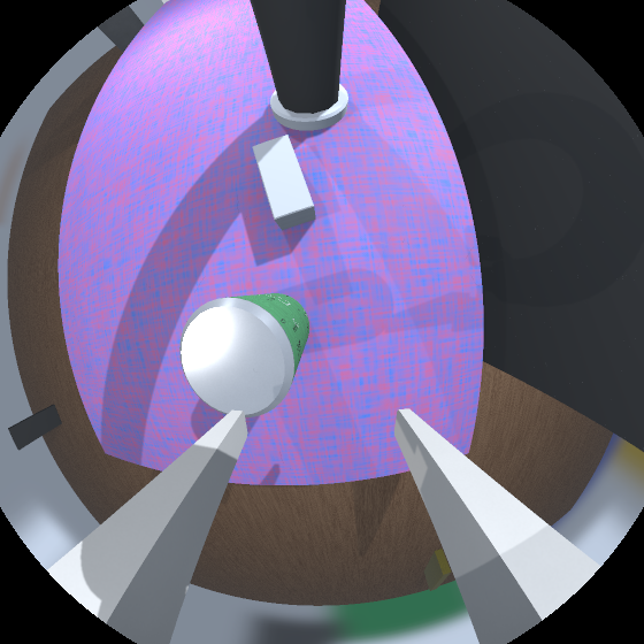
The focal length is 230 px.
Report the depth difference of the block at column 284, row 183 with respect to the can at column 244, row 351. [meters] No need to be exact.
=> 0.07 metres.
quick q: pixel column 524, row 460 farther from cam than pixel column 350, row 127?
=> Yes.
How far from the camera would you say pixel column 468, row 247 is (meters)? No need to be exact.
=> 0.21 metres.
What's the camera depth reading for pixel column 119, row 439 (meters)? No need to be exact.
=> 0.26 metres.
